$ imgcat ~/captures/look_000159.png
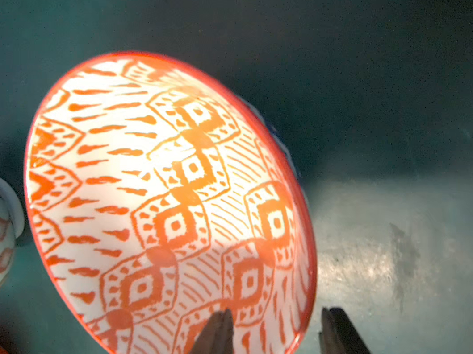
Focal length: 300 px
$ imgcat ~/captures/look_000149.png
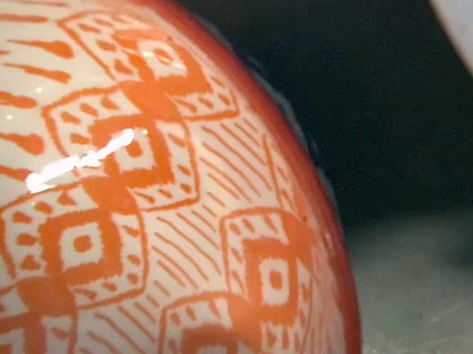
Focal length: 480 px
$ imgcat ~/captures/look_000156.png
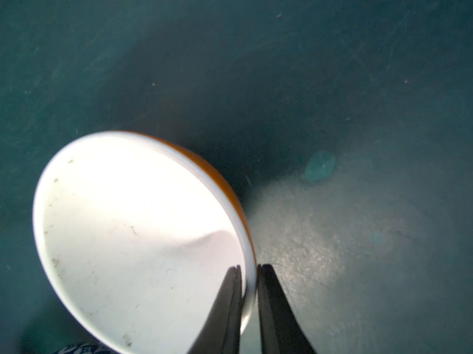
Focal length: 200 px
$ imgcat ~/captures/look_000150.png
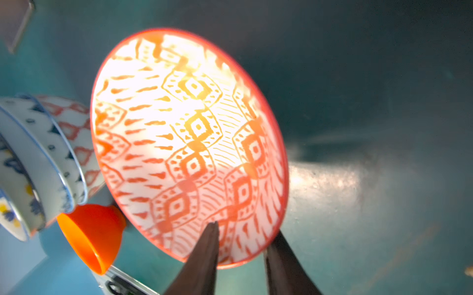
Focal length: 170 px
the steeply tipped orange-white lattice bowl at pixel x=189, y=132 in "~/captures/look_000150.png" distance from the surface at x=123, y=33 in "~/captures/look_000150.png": 12 centimetres
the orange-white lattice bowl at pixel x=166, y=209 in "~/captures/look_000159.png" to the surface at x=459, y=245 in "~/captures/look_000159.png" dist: 13 centimetres
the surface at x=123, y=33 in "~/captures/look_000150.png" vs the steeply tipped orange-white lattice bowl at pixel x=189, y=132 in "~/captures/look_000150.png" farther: the surface at x=123, y=33 in "~/captures/look_000150.png"
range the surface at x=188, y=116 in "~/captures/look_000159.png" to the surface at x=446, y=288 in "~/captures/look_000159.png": 13 centimetres
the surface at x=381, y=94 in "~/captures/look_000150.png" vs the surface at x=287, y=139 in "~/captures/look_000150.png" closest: the surface at x=381, y=94 in "~/captures/look_000150.png"
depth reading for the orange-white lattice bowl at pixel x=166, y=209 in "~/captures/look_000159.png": 14 centimetres
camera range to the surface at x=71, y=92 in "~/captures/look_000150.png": 23 centimetres
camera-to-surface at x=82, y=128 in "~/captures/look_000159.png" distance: 13 centimetres
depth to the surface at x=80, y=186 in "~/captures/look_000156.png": 11 centimetres
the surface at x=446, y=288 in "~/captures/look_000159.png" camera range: 13 centimetres
